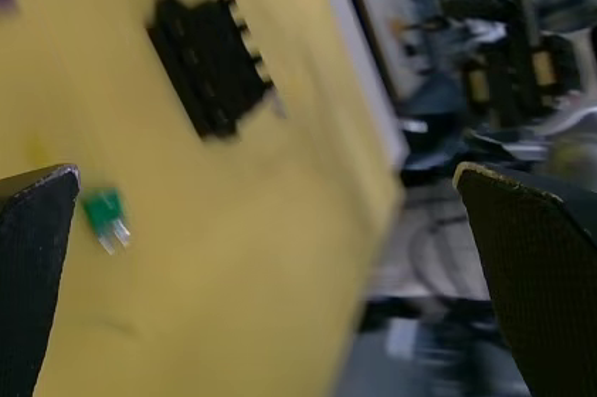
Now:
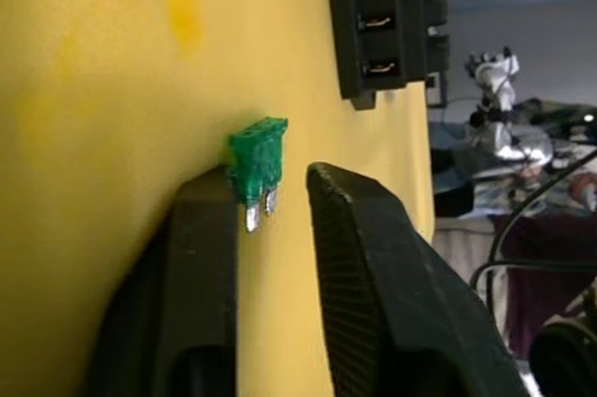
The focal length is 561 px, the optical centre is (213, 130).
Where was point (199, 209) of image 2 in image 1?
on the gripper
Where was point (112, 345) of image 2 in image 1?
on the gripper
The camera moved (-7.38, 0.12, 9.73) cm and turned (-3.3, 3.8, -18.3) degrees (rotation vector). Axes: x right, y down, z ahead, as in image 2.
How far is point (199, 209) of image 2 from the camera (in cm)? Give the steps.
Match in image 1: it moves with the camera, so can't triangulate
Estimated depth ≈ 7.4 cm
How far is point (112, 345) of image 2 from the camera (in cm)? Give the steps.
Match in image 1: it moves with the camera, so can't triangulate
Estimated depth ≈ 6.2 cm
